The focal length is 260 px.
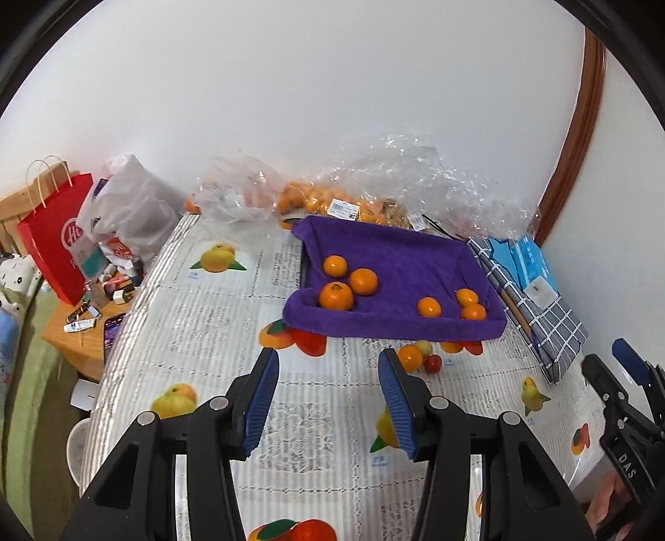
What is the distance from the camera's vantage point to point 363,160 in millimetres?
499

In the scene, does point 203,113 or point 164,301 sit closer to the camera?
point 164,301

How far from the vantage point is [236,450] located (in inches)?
2.44

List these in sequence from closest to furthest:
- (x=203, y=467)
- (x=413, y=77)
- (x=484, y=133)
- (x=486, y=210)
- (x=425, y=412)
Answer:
(x=203, y=467)
(x=425, y=412)
(x=413, y=77)
(x=484, y=133)
(x=486, y=210)

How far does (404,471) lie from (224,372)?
0.224m

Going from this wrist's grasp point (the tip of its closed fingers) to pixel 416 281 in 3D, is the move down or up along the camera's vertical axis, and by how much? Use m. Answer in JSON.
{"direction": "up", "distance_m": 0.047}

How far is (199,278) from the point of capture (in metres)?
0.342

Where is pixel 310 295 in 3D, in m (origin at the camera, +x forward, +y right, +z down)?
(0.314, -0.022, 0.008)

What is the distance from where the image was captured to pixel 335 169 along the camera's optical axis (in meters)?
0.506

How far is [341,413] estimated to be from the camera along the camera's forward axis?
249mm

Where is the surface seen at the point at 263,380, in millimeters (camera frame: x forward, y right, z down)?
(93, -25, 36)

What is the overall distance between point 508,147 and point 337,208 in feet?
1.629

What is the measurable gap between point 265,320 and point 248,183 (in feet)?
0.654

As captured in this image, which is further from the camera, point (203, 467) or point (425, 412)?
point (425, 412)

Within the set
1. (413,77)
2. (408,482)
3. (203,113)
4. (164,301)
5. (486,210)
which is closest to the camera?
(408,482)

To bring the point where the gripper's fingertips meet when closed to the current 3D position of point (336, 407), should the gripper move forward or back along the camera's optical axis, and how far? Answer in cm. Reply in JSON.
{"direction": "forward", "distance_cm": 12.3}

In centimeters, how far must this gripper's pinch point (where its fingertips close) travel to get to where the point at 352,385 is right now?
16.5

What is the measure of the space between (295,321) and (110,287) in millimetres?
544

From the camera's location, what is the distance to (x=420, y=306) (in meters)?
0.346

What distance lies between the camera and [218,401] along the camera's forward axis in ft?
0.246

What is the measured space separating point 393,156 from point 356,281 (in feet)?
1.086

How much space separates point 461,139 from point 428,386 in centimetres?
54.2

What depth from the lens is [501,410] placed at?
0.264m

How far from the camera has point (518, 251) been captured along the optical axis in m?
0.474

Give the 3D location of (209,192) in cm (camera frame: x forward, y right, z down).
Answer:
(34.2, -18.2, -14.8)

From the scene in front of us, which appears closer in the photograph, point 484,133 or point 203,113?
point 203,113

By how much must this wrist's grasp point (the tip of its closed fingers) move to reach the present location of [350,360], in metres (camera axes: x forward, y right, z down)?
(0.167, 0.027, 0.050)
